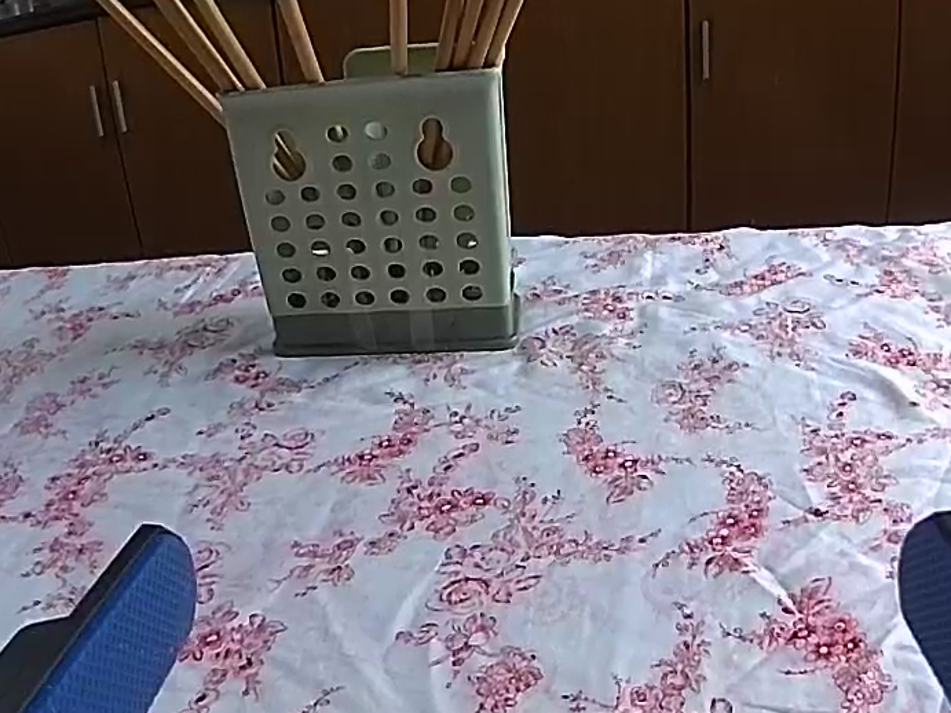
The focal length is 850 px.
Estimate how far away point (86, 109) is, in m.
1.537
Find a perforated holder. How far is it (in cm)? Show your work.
Position in the image: (370, 181)
Edge pixels: (244, 212), (507, 193)
Size in the image = √((507 − 244)² + (212 − 193)²) = 264 px
Actual size ≈ 13.0 cm
Distance = focal length × actual size ÷ size in the image = 850 × 13.0 ÷ 264 = 41.9 cm
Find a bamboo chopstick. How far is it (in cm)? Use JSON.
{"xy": [454, 0], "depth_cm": 34.8}
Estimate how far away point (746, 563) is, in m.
0.285
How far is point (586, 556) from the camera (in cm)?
29.4
